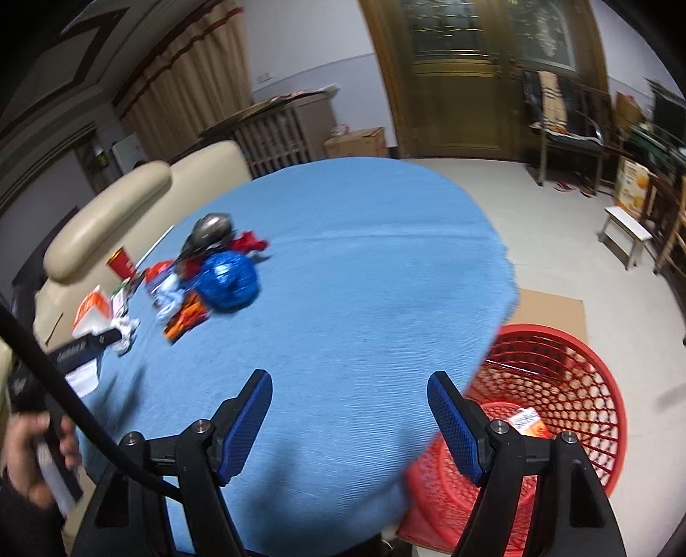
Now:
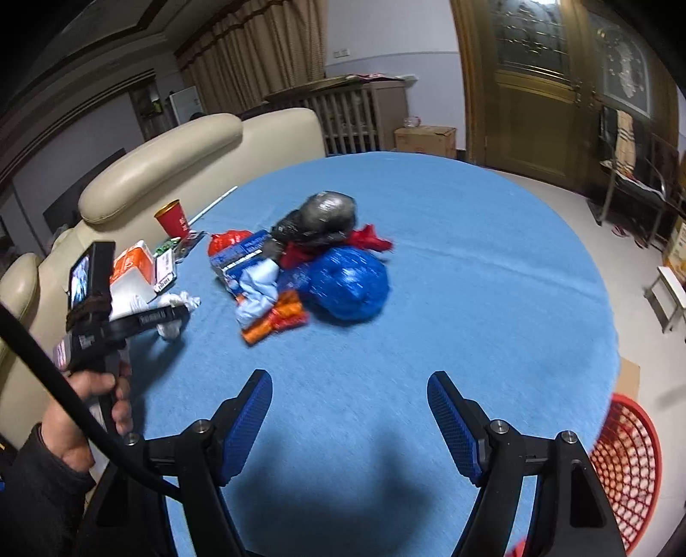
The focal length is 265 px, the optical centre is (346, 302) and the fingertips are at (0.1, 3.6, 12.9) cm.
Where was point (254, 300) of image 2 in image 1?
[166, 305]
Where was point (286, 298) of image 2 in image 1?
[191, 300]
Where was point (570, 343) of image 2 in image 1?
[432, 282]
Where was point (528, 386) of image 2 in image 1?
[376, 328]
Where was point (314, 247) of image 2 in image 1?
[203, 258]
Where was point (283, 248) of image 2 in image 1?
[185, 265]
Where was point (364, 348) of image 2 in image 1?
[243, 325]
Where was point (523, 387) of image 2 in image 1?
[371, 329]
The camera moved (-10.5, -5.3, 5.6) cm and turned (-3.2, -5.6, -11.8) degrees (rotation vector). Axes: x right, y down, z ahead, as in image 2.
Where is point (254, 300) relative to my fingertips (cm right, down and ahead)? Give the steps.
Same point in image 1: (166, 305)
Lens distortion: too large to triangulate
Depth: about 23.4 cm
Right of the camera: about -8.5 cm
Down from the camera: about -0.2 cm
Offset = (right, down, depth) - fingertips = (-8.5, -0.2, 23.4) - (0.1, 3.6, 12.9) = (-8.6, -3.8, 10.5) cm
Between the fingers? no
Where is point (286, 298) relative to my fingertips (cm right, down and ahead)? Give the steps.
Same point in image 1: (191, 300)
Lens distortion: too large to triangulate
Depth: about 25.2 cm
Right of the camera = (x - centre x) * depth / focal length = (286 - 346) * 25.2 / 265 = -5.7 cm
Down from the camera = (y - centre y) * depth / focal length = (298 - 302) * 25.2 / 265 = -0.4 cm
Offset = (right, down, depth) - fingertips = (-5.7, -0.4, 25.2) - (0.1, 3.6, 12.9) = (-5.8, -4.0, 12.3) cm
Between the fingers? no
